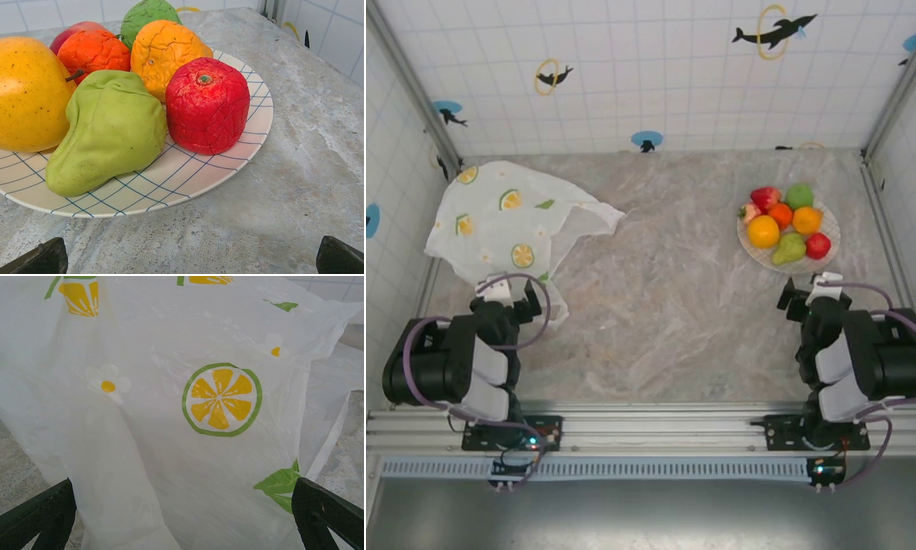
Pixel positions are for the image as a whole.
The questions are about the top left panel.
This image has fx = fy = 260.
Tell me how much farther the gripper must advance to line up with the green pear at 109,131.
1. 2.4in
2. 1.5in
1
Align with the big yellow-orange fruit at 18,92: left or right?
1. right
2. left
2
